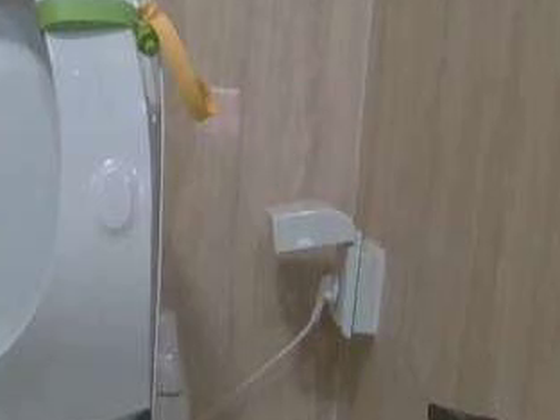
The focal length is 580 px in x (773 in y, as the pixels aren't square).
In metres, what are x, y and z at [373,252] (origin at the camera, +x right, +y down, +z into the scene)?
(0.118, 0.042, 0.745)

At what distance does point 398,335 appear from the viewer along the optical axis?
2.193 ft

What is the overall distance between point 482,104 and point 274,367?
1.257 feet

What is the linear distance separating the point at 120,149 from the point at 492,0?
348 mm

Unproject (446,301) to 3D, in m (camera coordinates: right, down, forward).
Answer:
(0.162, 0.067, 0.567)

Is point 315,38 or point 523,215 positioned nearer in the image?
point 523,215

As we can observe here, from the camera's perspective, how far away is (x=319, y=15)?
32.22 inches

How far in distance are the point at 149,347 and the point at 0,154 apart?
0.22m

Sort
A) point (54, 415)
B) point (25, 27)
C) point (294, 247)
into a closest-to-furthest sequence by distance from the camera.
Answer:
point (54, 415) < point (25, 27) < point (294, 247)

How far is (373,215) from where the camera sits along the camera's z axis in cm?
78.7

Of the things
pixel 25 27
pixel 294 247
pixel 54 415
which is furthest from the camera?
pixel 294 247

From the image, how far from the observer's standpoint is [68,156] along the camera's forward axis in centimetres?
45.7

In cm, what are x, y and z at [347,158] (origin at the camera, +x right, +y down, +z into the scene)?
(9.4, -5.3, 81.3)

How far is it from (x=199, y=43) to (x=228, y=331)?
0.30m

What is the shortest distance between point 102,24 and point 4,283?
20.1 cm

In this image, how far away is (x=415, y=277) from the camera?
63.9cm

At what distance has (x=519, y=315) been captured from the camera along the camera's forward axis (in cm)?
45.1

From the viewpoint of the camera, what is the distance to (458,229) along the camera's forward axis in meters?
0.56

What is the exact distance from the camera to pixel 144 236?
43.5 centimetres

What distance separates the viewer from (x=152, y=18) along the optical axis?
1.640ft

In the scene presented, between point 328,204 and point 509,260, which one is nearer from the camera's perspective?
point 509,260

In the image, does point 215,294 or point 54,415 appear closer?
point 54,415

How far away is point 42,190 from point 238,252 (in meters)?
0.31
